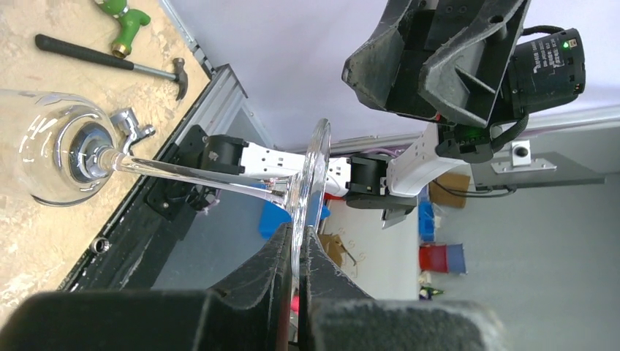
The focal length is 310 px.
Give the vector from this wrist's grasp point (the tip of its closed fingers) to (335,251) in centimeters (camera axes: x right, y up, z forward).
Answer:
(14.4, -47.2, 197.2)

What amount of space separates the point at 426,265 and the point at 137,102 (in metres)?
2.77

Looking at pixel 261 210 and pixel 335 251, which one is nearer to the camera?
pixel 261 210

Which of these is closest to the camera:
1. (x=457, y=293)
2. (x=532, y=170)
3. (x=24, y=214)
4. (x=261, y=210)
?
(x=24, y=214)

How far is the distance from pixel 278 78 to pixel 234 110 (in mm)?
136

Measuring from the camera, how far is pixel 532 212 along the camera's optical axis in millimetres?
2851

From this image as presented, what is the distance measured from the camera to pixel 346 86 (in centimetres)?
73.8

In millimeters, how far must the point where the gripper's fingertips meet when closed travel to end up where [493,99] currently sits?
161

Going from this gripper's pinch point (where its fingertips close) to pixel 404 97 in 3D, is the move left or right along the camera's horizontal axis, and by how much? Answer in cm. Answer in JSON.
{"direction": "right", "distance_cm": 7.9}

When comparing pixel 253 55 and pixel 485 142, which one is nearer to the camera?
pixel 485 142

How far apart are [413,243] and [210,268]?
243.0 cm

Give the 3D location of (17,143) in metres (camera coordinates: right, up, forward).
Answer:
(-0.134, 0.016, 0.140)

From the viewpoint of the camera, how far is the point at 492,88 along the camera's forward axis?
20.9 centimetres

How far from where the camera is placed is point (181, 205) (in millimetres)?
598

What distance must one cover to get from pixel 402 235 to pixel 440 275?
0.48 metres

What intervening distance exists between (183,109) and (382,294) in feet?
7.95

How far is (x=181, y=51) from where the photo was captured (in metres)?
0.63

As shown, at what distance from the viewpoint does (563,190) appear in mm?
2876

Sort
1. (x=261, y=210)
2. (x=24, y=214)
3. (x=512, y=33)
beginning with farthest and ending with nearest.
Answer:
(x=261, y=210) > (x=24, y=214) > (x=512, y=33)

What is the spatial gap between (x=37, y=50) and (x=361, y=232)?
2.77 metres

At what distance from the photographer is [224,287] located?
0.08 meters

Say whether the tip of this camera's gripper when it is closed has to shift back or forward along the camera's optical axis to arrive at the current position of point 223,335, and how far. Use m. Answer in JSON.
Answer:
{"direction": "back", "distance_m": 0.106}

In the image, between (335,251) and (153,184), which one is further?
(335,251)

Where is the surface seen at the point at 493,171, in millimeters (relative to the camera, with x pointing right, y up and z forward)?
(416, 16, 728)

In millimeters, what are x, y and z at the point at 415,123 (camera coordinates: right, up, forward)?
(250, 135, 778)

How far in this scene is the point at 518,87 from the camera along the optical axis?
27.4 cm

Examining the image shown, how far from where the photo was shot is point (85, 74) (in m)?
0.46
